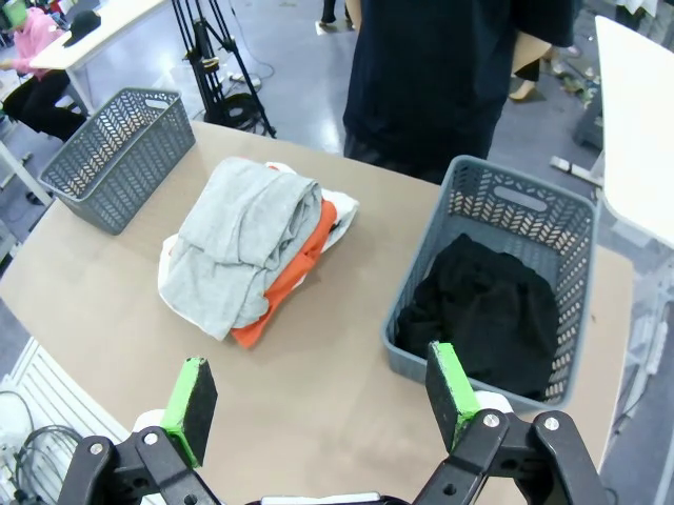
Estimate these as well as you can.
<question>Suppose the grey basket at 111,189 gets nudged to the left in the picture; would it end up more centred?
A) yes
B) no</question>
<answer>B</answer>
<question>Measured horizontally, which side edge of the photo is a shorter distance from the grey basket at 111,189: right or left?
A) right
B) left</question>
<answer>B</answer>
